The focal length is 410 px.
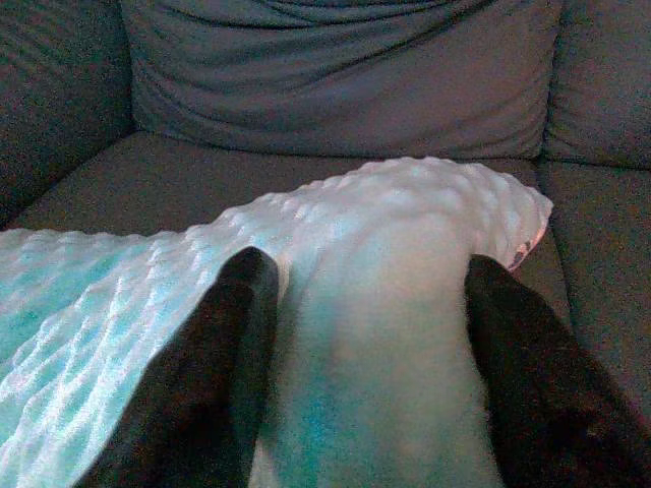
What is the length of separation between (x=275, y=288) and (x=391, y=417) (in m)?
0.036

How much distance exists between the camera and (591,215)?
13.16 inches

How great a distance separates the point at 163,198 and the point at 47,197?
124 millimetres

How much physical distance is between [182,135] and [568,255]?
413 millimetres

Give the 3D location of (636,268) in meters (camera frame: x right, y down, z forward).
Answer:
(0.223, 0.020, 0.288)

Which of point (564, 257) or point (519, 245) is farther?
point (564, 257)

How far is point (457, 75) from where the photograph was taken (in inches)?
15.17

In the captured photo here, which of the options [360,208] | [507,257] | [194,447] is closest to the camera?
[194,447]

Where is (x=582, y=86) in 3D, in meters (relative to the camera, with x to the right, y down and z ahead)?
(0.245, -0.147, 0.382)

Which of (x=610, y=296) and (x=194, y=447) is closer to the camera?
(x=194, y=447)

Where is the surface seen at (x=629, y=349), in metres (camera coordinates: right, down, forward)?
(0.189, 0.067, 0.250)

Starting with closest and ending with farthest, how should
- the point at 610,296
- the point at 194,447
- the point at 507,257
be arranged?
the point at 194,447
the point at 507,257
the point at 610,296

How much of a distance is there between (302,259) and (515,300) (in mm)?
51

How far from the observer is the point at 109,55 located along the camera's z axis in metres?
0.489

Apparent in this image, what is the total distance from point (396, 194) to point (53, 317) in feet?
0.373

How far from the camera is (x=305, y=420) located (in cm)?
7.4

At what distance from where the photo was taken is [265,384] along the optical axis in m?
0.079

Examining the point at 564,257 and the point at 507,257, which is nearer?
the point at 507,257

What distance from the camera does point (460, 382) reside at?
0.073 meters

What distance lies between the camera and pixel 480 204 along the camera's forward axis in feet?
0.460

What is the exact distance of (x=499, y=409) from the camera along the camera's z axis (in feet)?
0.223

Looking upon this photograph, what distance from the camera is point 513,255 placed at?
14.5 centimetres

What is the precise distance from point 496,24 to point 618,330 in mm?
281
